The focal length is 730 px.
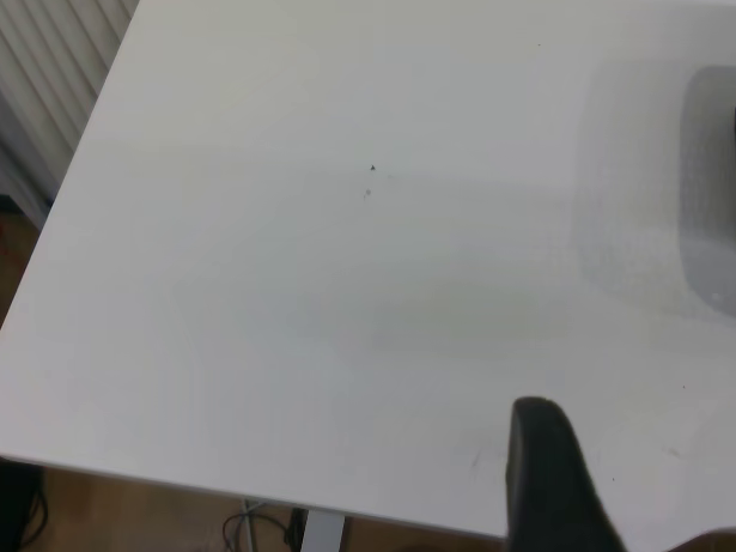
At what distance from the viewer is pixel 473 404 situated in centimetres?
43.6

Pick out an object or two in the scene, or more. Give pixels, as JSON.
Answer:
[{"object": "table leg", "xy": [315, 539]}]

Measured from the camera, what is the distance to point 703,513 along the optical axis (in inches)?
15.76

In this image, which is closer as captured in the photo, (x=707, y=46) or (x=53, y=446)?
(x=53, y=446)

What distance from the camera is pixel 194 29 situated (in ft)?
1.918

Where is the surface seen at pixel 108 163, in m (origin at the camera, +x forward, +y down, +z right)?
(0.533, -0.081, -0.186)

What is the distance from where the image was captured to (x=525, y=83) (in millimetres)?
542

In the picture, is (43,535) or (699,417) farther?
(43,535)

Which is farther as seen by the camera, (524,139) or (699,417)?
(524,139)

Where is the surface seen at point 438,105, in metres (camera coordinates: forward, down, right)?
(0.538, -0.125, 0.052)

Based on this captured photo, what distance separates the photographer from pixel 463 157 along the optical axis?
0.516 meters

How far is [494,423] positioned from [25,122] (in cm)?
60.9

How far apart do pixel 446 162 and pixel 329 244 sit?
0.103 m

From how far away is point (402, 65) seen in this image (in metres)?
0.556

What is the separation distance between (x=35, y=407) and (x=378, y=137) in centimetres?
28.7

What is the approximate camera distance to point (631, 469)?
413 millimetres

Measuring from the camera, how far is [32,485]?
1148mm

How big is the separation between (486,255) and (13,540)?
0.962 metres
